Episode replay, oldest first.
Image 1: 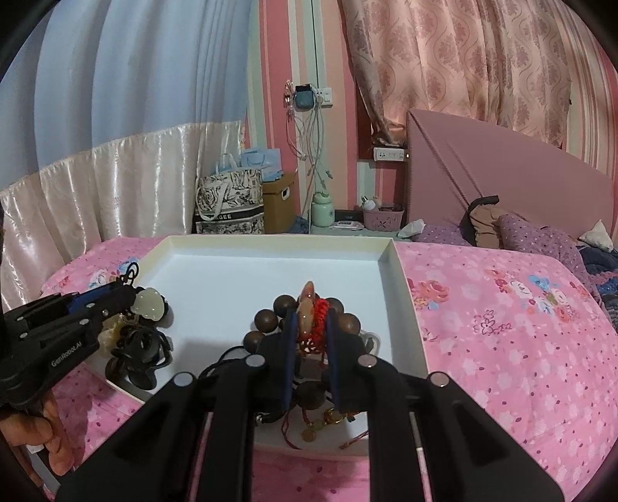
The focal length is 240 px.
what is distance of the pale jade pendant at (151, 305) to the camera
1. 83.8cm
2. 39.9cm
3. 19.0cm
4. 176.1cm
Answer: 3
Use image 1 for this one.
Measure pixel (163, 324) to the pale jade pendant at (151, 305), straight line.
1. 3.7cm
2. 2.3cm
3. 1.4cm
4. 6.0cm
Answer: 1
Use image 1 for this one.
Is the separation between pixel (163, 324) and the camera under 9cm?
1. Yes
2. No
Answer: 2
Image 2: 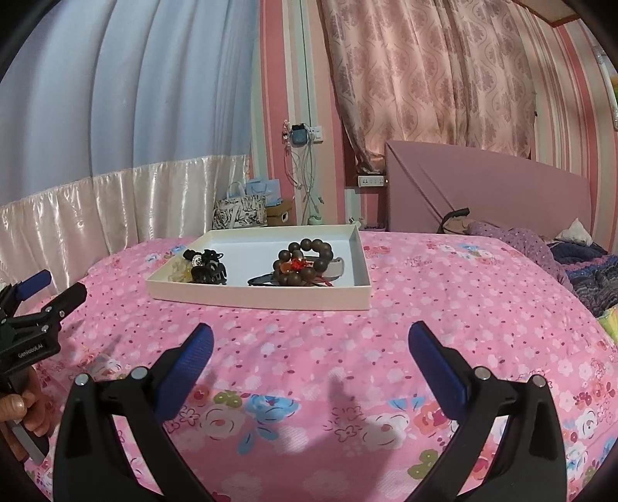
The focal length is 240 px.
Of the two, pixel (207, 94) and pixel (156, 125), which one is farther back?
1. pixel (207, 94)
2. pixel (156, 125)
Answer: 1
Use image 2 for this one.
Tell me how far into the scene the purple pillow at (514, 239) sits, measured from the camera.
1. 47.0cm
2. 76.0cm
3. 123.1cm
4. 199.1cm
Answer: 2
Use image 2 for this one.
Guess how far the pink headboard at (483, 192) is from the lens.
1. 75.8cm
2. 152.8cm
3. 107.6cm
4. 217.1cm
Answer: 3
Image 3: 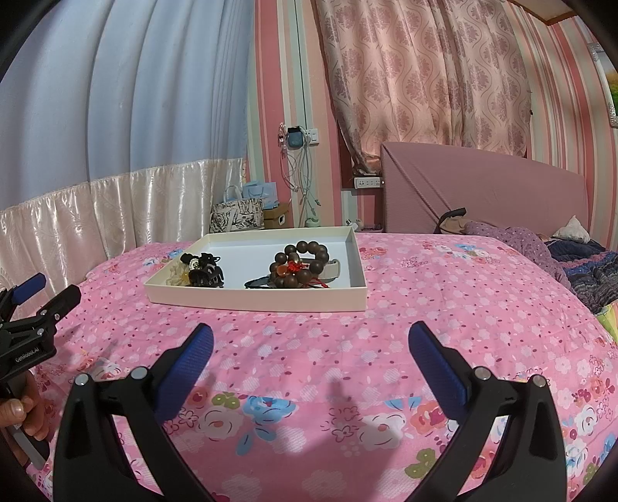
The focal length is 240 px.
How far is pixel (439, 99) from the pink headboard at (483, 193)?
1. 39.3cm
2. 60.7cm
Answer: 2
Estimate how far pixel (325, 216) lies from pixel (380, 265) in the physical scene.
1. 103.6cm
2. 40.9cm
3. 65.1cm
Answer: 1
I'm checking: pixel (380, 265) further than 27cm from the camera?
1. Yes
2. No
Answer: 1
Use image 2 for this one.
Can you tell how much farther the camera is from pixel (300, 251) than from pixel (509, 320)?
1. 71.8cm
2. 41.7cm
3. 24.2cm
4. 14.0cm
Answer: 4
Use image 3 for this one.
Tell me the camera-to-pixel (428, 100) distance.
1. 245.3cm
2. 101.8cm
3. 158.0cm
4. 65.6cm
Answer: 2
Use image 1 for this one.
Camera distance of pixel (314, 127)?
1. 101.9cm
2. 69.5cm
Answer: 1
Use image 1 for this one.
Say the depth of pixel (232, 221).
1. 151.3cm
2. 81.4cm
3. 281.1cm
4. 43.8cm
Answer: 2
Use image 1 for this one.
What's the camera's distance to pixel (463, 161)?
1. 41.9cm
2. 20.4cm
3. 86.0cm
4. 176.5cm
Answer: 3
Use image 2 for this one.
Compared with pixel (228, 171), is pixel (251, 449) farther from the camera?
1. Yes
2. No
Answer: 2
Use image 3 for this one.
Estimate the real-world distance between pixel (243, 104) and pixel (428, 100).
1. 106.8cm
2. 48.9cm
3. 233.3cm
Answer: 1
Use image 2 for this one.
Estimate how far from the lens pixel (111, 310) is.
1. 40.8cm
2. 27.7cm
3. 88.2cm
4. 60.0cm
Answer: 2
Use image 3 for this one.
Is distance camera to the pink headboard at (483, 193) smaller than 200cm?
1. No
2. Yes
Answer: 2
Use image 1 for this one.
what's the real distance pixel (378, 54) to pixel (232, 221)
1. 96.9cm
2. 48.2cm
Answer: 1
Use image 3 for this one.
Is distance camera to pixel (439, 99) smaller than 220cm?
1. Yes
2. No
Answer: 1
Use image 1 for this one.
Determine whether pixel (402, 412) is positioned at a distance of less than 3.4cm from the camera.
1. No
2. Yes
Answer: 1
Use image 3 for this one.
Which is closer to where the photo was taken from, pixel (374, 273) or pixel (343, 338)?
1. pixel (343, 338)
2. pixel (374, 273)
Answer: 1
